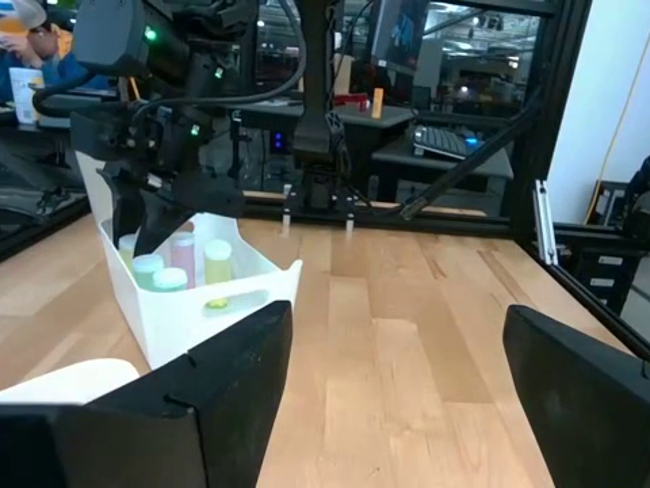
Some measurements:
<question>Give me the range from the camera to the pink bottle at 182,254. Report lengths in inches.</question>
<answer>Close to 18.7 inches.</answer>
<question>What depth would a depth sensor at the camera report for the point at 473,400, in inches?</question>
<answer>The point at 473,400 sits about 14.1 inches away.</answer>
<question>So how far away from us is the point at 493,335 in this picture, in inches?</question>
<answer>It's 18.0 inches away.</answer>
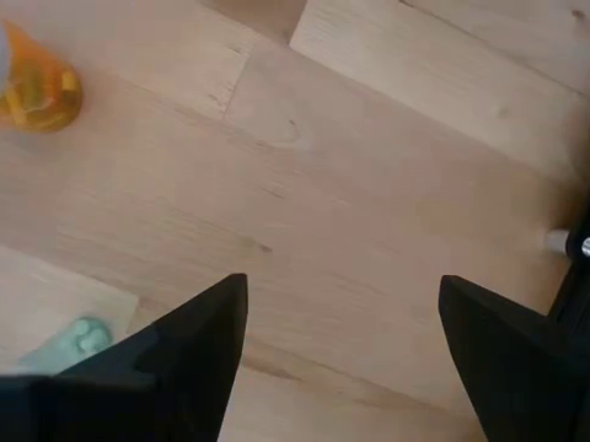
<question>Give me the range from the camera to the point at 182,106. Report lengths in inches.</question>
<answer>Close to 7.6 inches.</answer>
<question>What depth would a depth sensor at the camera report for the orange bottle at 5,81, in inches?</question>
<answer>The orange bottle at 5,81 sits about 5.1 inches away.</answer>
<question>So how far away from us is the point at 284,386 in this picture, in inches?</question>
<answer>It's 8.3 inches away.</answer>
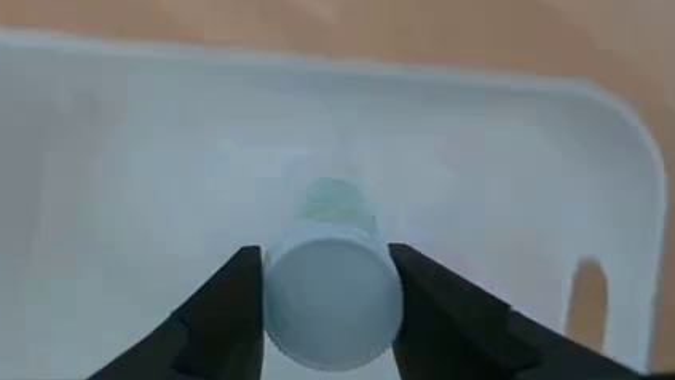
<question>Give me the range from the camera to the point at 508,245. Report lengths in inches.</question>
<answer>Close to 7.7 inches.</answer>
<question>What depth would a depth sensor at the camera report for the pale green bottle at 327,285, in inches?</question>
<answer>The pale green bottle at 327,285 sits about 3.6 inches away.</answer>
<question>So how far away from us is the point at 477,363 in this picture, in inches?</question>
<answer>It's 2.7 inches away.</answer>
